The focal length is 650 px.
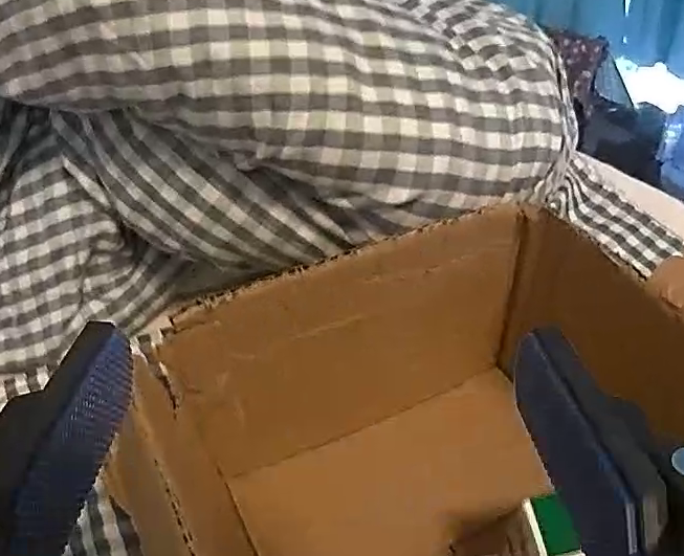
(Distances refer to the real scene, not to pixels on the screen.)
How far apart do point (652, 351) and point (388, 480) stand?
0.180 m

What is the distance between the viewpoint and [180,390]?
1.085ft

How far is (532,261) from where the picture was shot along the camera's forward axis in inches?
15.13

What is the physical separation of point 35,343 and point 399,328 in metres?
0.278

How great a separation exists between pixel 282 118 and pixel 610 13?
7.183ft

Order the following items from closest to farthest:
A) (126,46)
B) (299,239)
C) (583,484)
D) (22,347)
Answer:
(583,484) → (126,46) → (299,239) → (22,347)

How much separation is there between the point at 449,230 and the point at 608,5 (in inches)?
83.64

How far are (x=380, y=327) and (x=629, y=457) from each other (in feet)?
0.966

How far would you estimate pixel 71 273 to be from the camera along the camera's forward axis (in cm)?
44.9

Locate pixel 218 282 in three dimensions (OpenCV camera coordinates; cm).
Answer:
(-9.9, 0.5, 51.8)

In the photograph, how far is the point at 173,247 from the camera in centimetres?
42.0

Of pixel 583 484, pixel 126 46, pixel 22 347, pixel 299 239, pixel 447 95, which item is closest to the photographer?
pixel 583 484

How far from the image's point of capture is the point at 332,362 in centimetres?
37.5

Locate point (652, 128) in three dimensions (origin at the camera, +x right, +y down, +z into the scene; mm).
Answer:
(980, -437, 1833)

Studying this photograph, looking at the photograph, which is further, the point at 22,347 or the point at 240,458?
the point at 22,347

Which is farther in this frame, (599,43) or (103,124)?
(599,43)

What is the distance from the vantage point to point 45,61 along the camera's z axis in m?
0.320

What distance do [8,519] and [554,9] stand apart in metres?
2.216

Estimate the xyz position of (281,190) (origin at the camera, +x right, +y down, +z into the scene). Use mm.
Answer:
(-35, -51, 372)

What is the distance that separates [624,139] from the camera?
179.4 centimetres

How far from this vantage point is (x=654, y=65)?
214.4cm

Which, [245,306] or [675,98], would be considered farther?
[675,98]

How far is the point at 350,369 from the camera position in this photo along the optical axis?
0.385m
